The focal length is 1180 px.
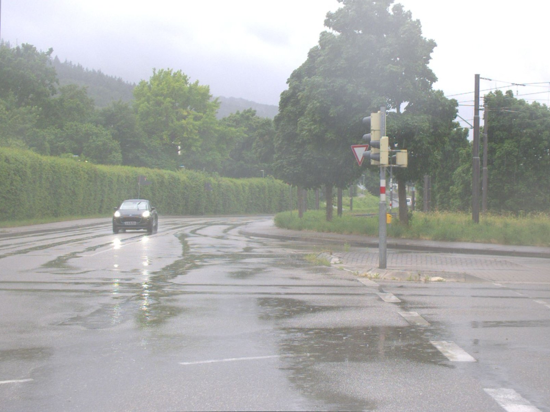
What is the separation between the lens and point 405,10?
42.9 m

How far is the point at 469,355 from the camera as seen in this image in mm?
11362

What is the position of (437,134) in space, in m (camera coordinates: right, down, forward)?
(5.83, -2.56, 42.38)

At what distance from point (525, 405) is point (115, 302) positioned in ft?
29.2

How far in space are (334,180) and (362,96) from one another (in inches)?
472

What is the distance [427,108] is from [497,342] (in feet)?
110

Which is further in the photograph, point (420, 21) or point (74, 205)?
point (74, 205)

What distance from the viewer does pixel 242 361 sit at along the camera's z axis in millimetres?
10748

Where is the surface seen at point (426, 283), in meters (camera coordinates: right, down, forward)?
(2.70, 1.37, 21.02)

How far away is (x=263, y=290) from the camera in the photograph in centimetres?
1890

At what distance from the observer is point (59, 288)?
1899 cm

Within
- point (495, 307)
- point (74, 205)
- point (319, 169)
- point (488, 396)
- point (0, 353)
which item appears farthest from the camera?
point (74, 205)

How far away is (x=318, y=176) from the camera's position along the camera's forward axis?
5350 cm

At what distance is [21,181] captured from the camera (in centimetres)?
6277

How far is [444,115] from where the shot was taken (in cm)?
4392

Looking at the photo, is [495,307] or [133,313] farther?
[495,307]

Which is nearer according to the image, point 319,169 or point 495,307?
point 495,307

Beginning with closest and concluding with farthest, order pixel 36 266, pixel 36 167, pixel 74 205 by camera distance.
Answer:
pixel 36 266, pixel 36 167, pixel 74 205

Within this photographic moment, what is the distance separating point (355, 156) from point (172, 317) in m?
29.7

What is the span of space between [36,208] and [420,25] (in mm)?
31464

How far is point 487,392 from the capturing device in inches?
361

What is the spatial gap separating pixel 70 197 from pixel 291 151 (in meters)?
26.0

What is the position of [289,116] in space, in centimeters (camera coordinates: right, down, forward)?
(67, -417, 5535)
